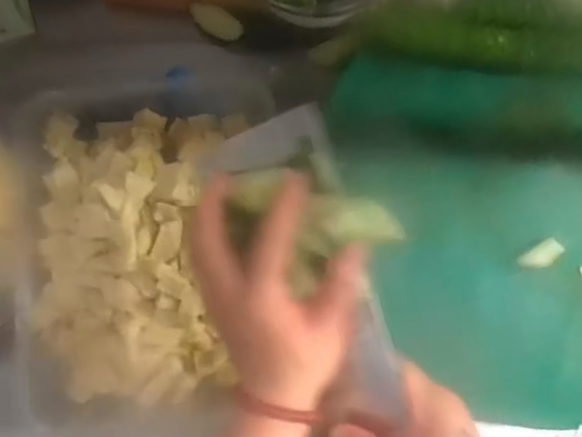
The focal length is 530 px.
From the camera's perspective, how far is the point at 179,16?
2.070 ft

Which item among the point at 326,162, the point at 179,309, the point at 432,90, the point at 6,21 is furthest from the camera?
the point at 6,21

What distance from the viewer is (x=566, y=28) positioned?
0.490 m

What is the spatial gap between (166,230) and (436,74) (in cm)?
29.0

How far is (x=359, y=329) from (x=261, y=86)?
0.268m

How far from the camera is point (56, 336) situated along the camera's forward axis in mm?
481

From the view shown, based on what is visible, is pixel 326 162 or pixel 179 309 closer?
pixel 326 162

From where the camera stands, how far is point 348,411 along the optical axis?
1.266 ft

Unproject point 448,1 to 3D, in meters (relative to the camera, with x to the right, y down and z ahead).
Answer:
(0.149, -0.206, 0.514)

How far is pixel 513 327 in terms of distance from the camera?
1.562 ft

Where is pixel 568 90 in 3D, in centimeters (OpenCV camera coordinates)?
(25.3, -11.6, 49.5)

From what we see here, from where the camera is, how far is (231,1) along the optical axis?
641mm

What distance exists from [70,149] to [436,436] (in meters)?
0.422

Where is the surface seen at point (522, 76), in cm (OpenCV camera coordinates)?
(21.1, -12.9, 49.5)

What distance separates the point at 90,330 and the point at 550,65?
1.587 ft

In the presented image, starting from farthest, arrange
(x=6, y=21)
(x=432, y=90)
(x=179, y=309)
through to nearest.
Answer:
1. (x=6, y=21)
2. (x=432, y=90)
3. (x=179, y=309)

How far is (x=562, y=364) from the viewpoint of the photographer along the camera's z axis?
467 mm

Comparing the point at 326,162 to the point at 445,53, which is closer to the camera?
the point at 326,162

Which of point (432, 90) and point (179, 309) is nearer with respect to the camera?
point (179, 309)

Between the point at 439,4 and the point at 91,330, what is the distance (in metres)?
0.448

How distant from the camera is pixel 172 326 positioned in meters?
0.474

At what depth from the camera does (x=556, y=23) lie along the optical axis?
491 millimetres

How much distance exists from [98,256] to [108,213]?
3.9 cm
